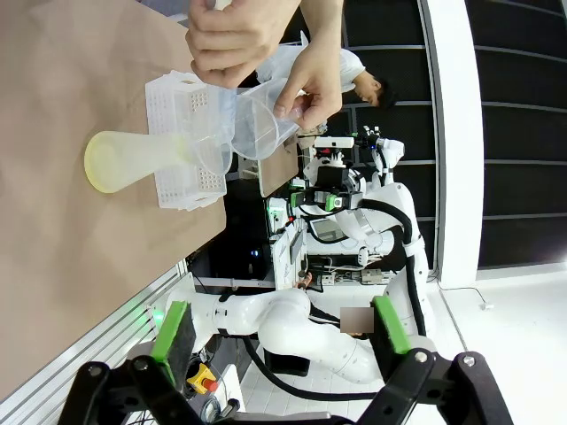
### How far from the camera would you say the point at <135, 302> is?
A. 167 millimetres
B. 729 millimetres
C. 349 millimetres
B.

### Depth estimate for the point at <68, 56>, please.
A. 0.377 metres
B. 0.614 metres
A.

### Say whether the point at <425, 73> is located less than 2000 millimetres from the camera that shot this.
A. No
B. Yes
A.

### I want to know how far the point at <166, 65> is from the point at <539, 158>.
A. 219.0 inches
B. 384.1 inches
A.

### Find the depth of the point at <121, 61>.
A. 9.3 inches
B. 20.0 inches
B.

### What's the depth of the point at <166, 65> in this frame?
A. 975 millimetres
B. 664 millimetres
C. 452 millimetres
B.

